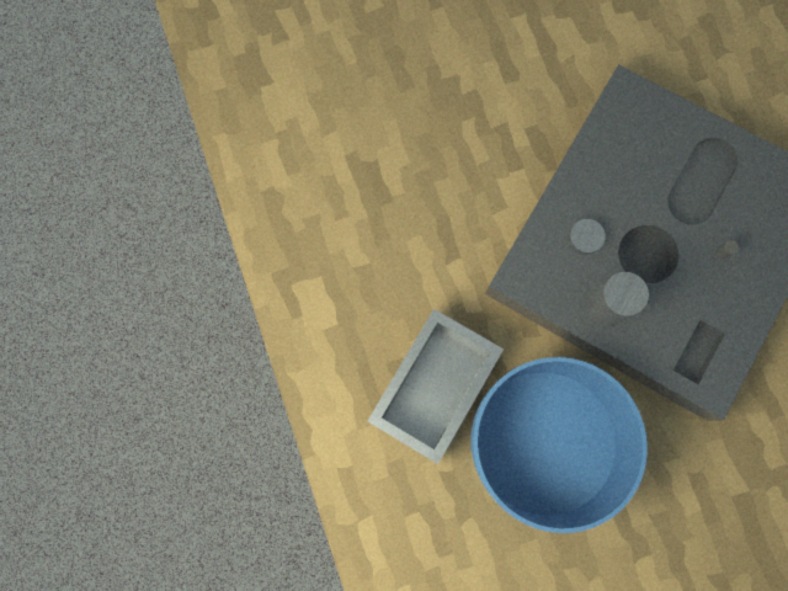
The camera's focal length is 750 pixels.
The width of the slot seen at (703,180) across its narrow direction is 3 cm.
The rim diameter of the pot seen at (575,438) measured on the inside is 11 cm.
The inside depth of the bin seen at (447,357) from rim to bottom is 3 cm.
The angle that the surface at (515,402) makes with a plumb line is 90°.
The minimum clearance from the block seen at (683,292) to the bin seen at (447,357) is 4 cm.
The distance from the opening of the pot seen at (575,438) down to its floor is 6 cm.
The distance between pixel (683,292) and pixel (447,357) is 17 cm.
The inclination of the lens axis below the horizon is 79°.
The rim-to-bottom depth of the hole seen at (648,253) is 3 cm.
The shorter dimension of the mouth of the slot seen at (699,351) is 2 cm.
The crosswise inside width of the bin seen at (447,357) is 4 cm.
